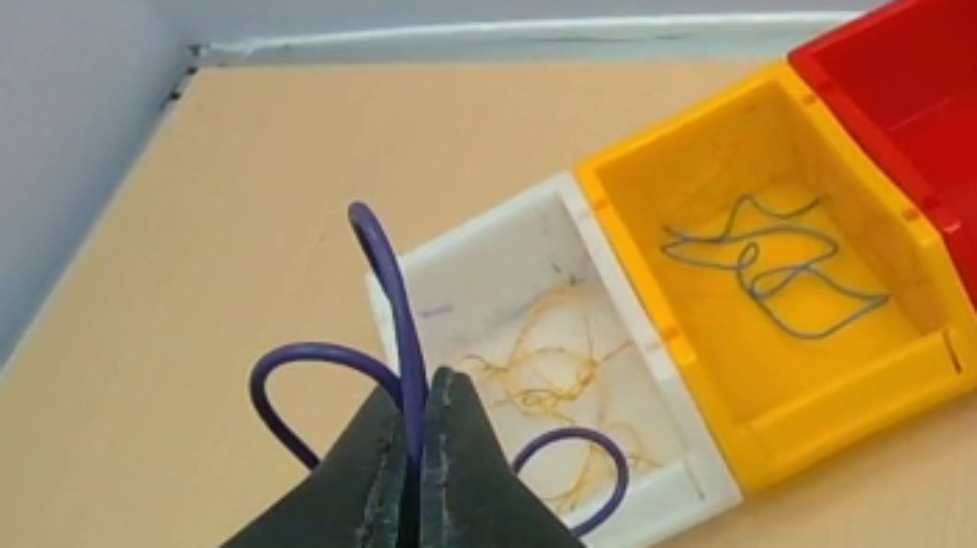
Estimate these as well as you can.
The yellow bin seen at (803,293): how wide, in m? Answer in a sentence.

The breadth of the yellow bin seen at (803,293) is about 0.118 m.

